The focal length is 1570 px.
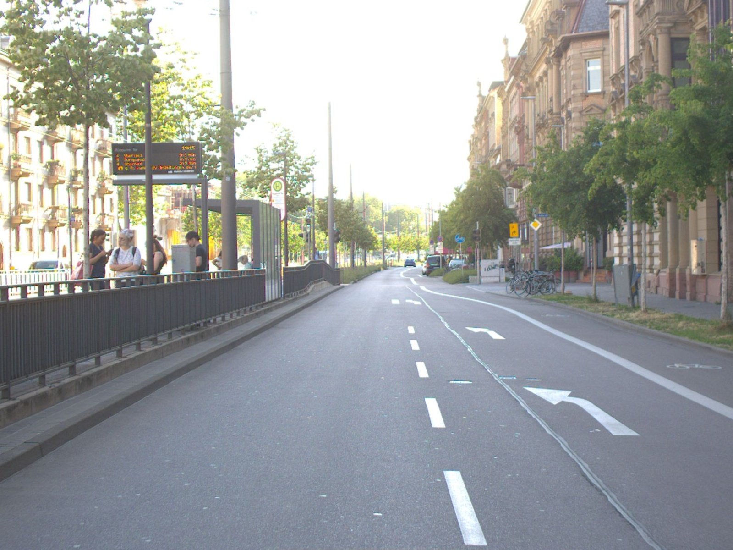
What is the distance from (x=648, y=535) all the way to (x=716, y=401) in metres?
9.07

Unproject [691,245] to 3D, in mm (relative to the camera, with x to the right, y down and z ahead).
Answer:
(10774, -970, 51984)

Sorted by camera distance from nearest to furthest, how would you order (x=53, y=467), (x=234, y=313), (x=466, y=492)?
1. (x=466, y=492)
2. (x=53, y=467)
3. (x=234, y=313)

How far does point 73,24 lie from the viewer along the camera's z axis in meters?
20.7

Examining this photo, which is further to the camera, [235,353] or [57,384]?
[235,353]

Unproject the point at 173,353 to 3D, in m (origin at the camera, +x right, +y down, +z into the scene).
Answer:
(-2.63, 1.06, 21.35)

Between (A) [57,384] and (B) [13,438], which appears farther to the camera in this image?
(A) [57,384]

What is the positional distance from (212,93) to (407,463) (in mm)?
20823

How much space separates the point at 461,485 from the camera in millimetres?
10904

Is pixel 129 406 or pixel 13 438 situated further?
pixel 129 406

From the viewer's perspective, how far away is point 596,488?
10841 mm

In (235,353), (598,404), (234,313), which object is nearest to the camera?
(598,404)

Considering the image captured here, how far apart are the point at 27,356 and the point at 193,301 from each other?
10.6 meters

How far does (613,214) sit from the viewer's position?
49.6 meters

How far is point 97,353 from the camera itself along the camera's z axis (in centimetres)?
1672

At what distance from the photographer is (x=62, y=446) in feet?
39.6

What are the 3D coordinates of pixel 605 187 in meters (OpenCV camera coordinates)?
(6.27, -2.28, 41.17)

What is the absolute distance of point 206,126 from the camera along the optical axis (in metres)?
32.9

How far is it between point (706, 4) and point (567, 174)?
23.9 ft

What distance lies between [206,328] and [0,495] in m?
16.1

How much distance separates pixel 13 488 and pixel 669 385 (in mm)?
11278

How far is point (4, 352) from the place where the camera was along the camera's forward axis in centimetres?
1279

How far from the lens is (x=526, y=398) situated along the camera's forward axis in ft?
58.1
